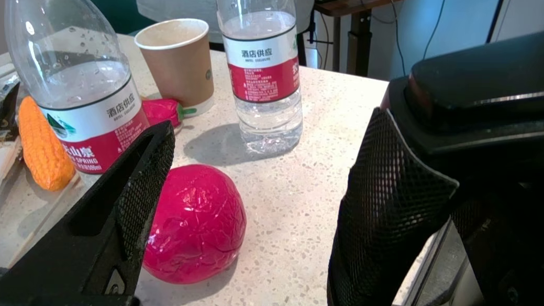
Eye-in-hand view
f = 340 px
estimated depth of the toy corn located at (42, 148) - 0.320 meters.
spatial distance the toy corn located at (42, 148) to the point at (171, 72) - 0.144 meters.
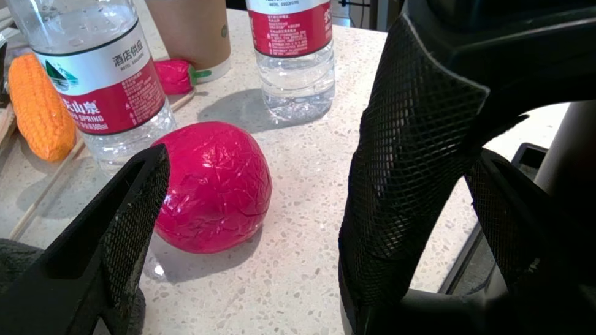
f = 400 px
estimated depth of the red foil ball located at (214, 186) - 0.211 meters.
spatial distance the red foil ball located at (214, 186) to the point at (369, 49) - 0.282 meters.
